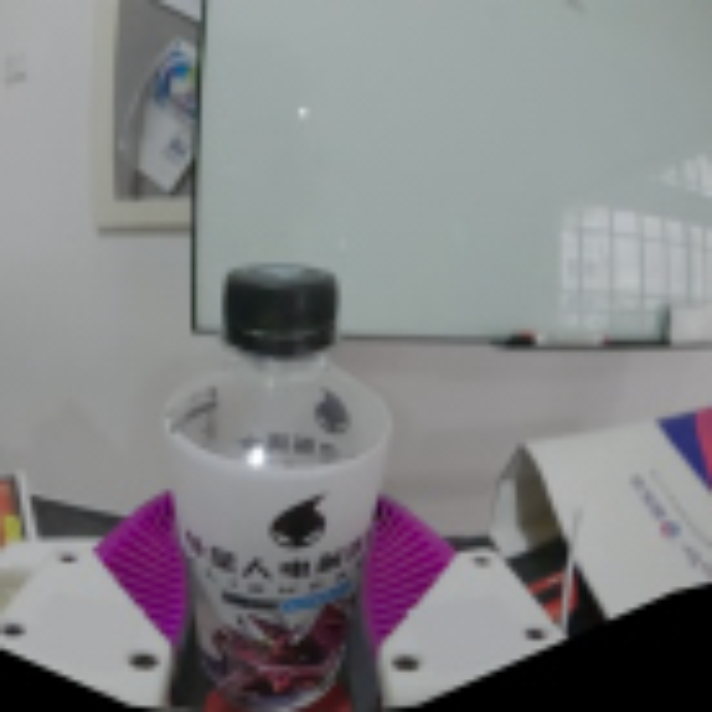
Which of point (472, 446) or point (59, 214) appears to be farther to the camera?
point (472, 446)

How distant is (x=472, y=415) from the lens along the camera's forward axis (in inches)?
44.85

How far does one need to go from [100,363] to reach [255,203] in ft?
2.481

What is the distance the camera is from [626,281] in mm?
558

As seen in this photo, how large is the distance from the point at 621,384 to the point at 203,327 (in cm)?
117.6

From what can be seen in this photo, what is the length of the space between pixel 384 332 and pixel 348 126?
0.827ft

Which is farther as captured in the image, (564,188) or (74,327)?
(74,327)

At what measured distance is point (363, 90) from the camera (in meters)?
0.476

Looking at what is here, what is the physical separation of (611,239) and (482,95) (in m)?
0.263

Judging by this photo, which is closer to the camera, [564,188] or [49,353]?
[564,188]

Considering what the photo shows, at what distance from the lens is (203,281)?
1.697ft

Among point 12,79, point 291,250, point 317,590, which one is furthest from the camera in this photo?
point 12,79

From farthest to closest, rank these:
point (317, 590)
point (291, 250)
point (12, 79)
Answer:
1. point (12, 79)
2. point (291, 250)
3. point (317, 590)

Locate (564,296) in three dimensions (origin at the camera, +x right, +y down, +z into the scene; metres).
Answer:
(0.283, -0.071, 0.555)

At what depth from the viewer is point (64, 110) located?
778 mm

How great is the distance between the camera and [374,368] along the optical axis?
3.511 ft

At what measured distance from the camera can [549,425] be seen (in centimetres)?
117.8

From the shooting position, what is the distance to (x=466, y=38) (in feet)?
1.526

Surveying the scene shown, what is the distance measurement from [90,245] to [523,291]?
92.3cm

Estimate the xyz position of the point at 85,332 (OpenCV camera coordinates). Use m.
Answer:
(-0.666, -0.048, 0.975)

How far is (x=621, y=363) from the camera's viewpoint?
1141mm

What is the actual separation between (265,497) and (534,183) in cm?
55.3

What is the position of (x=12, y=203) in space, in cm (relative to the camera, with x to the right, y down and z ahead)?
(-84.6, -37.2, 84.0)
